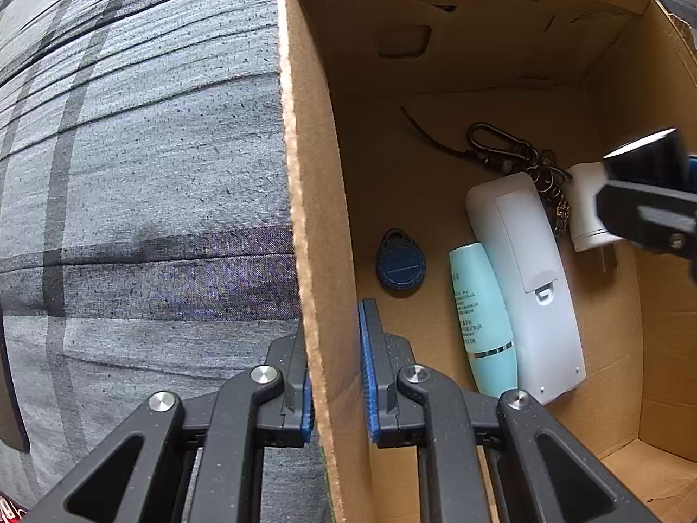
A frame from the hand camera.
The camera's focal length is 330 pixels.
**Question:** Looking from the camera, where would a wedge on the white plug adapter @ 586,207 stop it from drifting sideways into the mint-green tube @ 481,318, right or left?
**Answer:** left

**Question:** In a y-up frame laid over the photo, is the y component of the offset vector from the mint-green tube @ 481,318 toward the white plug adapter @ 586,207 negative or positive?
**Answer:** positive

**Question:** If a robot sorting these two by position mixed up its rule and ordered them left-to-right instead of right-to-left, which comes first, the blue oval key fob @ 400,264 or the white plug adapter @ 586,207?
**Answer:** the blue oval key fob

